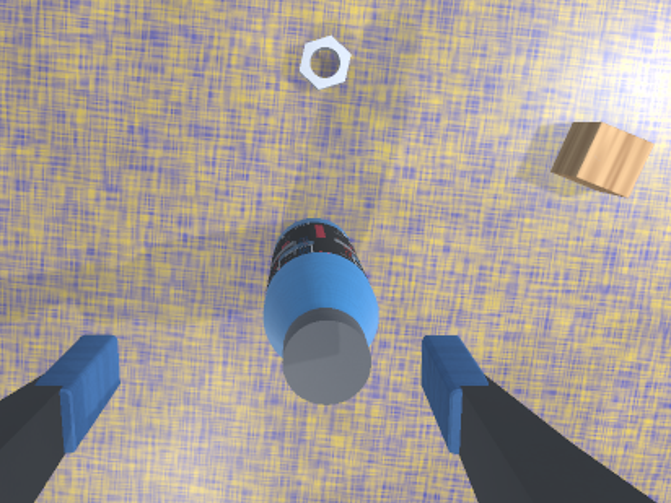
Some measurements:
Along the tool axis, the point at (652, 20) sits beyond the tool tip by 0.19 m.
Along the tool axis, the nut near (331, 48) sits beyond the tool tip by 0.17 m.
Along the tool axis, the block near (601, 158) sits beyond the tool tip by 0.15 m.
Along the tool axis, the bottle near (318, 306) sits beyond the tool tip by 0.05 m.
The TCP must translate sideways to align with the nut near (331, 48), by 0.02 m right.
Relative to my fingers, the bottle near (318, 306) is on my right.
